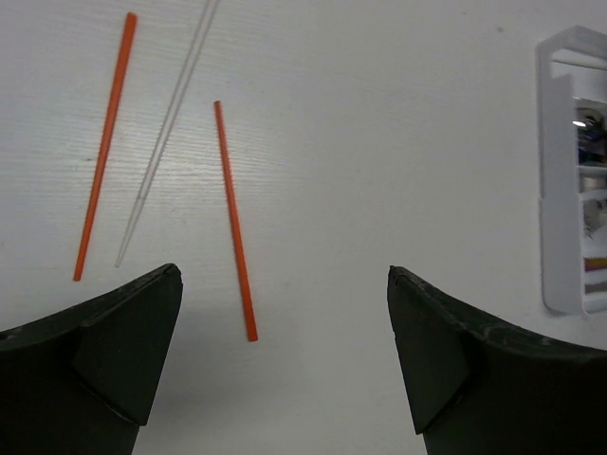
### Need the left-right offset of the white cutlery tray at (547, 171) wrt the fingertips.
Roughly 29.8 centimeters to the right.

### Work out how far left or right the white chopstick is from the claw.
Looks like 9.0 centimeters to the left.

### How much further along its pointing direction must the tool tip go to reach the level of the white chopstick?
Estimated 14.4 centimeters.

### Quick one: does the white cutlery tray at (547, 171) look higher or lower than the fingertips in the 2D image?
In the 2D image, the white cutlery tray at (547, 171) appears higher than the fingertips.

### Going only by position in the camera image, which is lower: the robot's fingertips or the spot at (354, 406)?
The spot at (354, 406) is lower in the camera image.

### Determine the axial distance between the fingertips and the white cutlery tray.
Roughly 24.8 centimeters.

